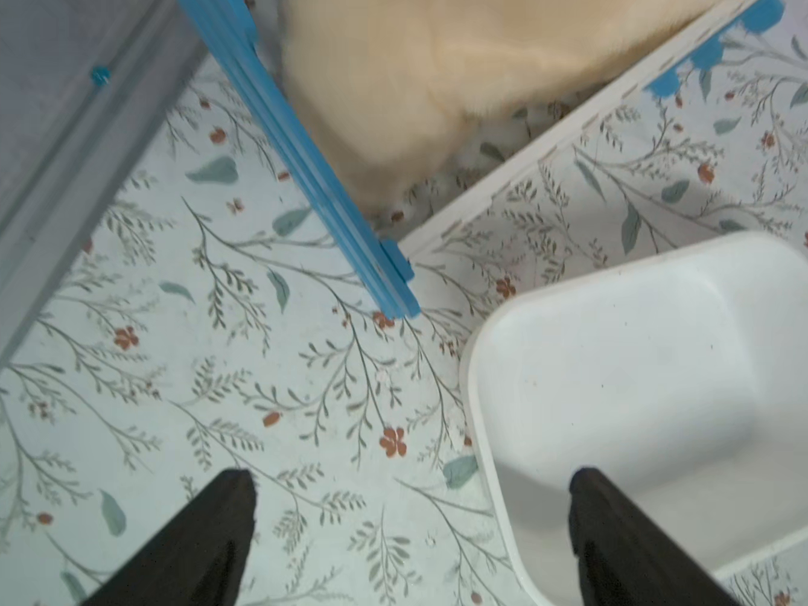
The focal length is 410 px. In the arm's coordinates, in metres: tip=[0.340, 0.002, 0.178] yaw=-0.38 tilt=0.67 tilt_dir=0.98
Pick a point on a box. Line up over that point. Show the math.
Box: at (682, 352)
Where the gripper would land: (378, 395)
Gap right in the picture ≈ 0.223 m
Gap up in the picture ≈ 0.023 m
Picture right, in the arm's axes = (cos(yaw), sin(yaw)) = (cos(-0.38), sin(-0.38)) = (0.929, -0.371)
Picture up, in the arm's axes = (-sin(yaw), cos(yaw)) = (0.371, 0.929)
Move = gap right × picture right + gap up × picture up = 0.223 × (0.929, -0.371) + 0.023 × (0.371, 0.929) = (0.216, -0.061) m
Goal = tip + move = (0.340, 0.002) + (0.216, -0.061) = (0.556, -0.059) m
Length of the move = √(0.216² + (-0.061)²) = 0.224 m
Already lined up (within 0.02 m)? 0.224 ≥ 0.02, so no
